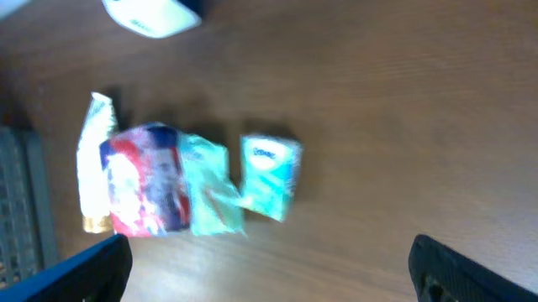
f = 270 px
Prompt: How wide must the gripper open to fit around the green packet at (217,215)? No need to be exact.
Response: Maybe 2 inches.

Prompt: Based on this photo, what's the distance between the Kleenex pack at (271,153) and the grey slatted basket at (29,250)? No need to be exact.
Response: Best guess: 25 inches.

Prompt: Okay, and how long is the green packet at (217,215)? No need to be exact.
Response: I'd put the green packet at (217,215) at 4 inches.

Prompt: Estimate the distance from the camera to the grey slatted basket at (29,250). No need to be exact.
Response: I'd estimate 22 inches.

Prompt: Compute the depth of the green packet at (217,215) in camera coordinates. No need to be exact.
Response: Estimated at 12 inches.

